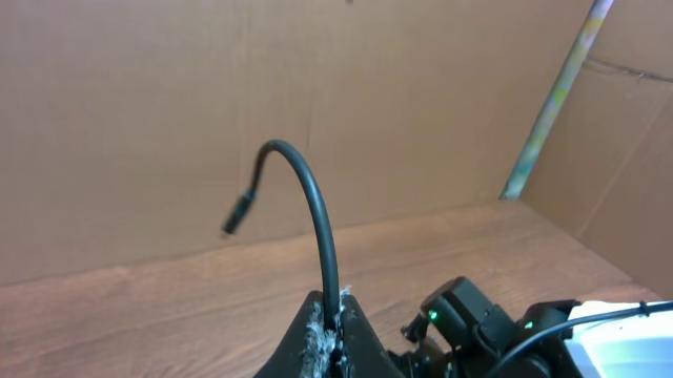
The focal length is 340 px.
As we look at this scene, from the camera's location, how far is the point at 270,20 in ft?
1.84

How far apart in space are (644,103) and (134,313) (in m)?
1.18

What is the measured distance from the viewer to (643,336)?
274 mm

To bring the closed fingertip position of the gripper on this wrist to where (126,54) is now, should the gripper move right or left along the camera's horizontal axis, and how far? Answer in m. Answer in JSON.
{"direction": "left", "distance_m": 0.315}

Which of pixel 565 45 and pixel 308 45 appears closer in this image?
pixel 308 45

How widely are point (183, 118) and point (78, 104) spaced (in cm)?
14.8

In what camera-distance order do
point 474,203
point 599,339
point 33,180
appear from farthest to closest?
point 474,203
point 33,180
point 599,339

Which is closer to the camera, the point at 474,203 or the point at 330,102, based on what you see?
the point at 330,102

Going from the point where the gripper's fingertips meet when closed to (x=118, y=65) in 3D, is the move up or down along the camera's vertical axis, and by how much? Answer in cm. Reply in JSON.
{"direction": "up", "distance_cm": 22.2}

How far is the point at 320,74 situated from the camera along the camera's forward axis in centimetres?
64.4

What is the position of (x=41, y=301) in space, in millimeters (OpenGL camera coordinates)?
(-518, -195, -591)

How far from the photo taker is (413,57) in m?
0.70

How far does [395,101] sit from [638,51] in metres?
0.59

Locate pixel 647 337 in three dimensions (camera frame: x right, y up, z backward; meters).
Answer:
(0.248, -0.118, -0.271)

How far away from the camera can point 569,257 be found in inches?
35.05

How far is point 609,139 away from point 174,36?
1.02 m

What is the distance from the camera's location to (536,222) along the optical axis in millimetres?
1017

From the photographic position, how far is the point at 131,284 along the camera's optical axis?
2.123 ft

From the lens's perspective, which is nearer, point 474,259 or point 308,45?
point 308,45

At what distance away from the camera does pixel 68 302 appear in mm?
596

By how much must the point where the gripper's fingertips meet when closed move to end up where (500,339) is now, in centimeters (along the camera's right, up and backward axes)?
(17.8, -13.0, -27.5)

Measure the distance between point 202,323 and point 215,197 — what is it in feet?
0.79

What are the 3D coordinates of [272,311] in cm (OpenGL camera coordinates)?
(-12.1, -22.6, -63.7)

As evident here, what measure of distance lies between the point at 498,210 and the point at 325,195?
1.909 feet

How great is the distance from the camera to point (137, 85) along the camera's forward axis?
534 millimetres

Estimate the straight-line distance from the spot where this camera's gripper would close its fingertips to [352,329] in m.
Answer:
0.03

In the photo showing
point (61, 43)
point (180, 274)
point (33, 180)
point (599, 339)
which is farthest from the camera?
point (180, 274)
